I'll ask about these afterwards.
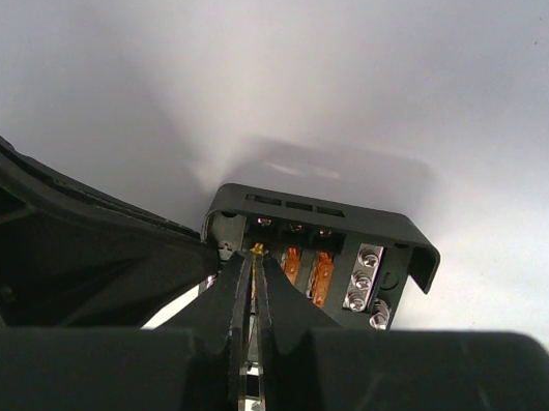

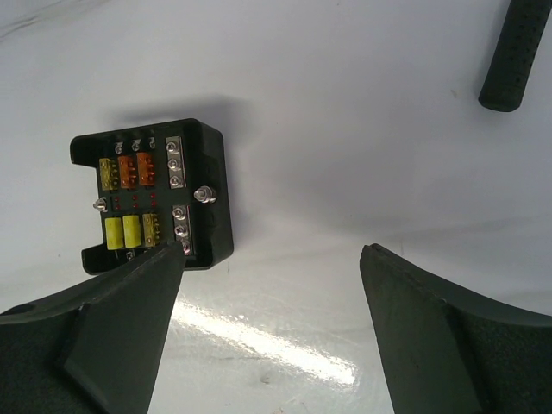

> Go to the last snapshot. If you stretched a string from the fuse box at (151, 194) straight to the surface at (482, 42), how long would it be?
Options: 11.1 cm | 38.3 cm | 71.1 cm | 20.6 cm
20.6 cm
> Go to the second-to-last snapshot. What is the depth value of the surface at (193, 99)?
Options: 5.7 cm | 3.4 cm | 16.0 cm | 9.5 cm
16.0 cm
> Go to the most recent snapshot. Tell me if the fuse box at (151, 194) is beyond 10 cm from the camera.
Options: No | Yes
Yes
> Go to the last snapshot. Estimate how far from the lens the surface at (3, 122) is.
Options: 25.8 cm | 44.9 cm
25.8 cm
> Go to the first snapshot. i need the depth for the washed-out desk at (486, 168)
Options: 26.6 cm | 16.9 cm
16.9 cm
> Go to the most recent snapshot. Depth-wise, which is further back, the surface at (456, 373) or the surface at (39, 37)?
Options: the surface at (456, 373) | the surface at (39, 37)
the surface at (39, 37)
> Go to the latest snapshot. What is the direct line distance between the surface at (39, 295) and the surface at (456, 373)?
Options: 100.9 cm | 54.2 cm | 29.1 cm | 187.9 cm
29.1 cm
